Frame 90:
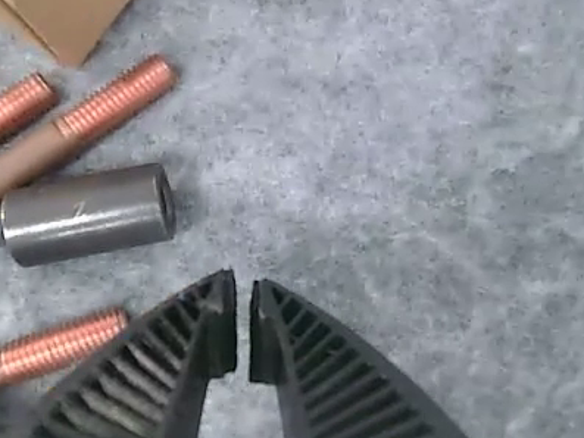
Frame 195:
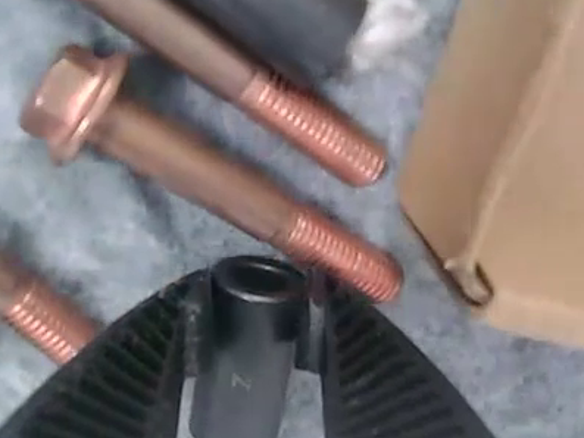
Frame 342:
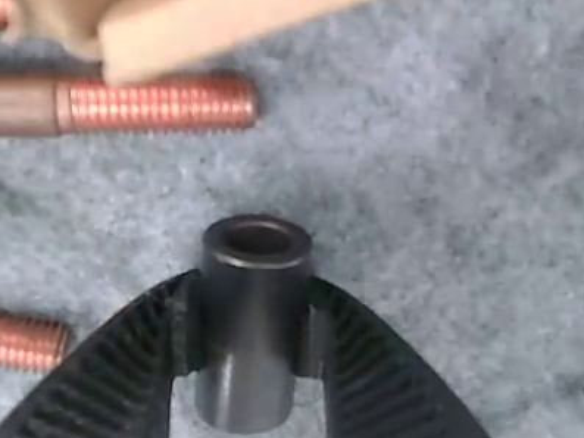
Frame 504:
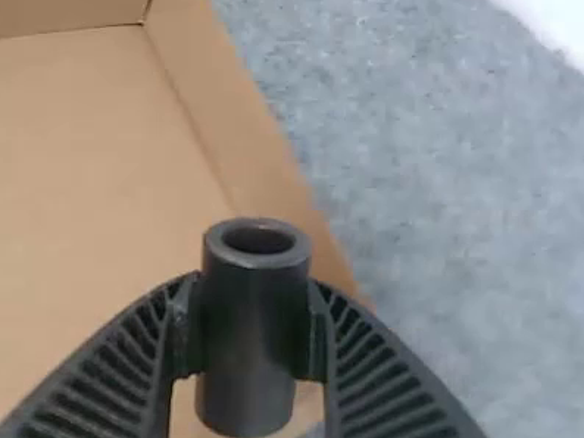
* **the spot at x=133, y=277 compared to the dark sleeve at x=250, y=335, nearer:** the dark sleeve at x=250, y=335
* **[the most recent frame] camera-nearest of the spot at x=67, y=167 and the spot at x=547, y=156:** the spot at x=67, y=167
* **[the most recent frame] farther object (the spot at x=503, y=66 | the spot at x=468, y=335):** the spot at x=503, y=66
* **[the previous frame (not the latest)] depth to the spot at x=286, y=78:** 0.11 meters
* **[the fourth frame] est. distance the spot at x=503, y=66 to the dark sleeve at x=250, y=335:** 0.27 meters
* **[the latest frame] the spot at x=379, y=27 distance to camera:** 0.30 meters
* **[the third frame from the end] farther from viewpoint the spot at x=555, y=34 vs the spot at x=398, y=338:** the spot at x=398, y=338
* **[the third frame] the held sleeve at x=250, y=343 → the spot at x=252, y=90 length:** 0.04 meters
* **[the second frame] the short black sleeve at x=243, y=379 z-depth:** 0.12 meters
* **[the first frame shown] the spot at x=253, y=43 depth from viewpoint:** 0.17 meters
